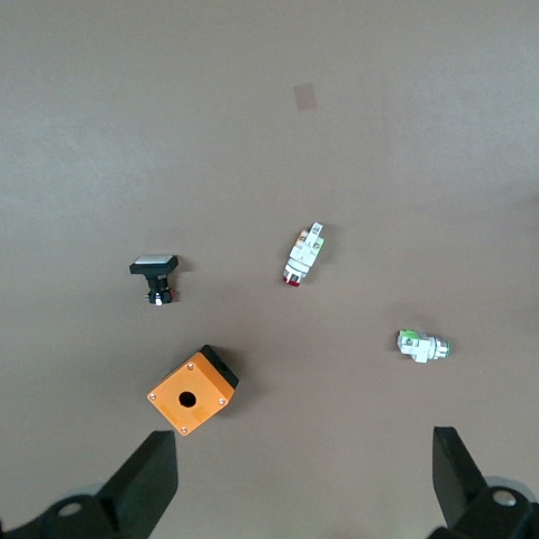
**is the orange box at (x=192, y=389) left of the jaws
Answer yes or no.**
Yes.

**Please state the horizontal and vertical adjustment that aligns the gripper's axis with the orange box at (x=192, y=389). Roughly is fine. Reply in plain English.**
You'd move 16 cm left and 11 cm down.

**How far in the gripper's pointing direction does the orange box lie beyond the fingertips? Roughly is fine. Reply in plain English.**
The orange box: 36 cm.

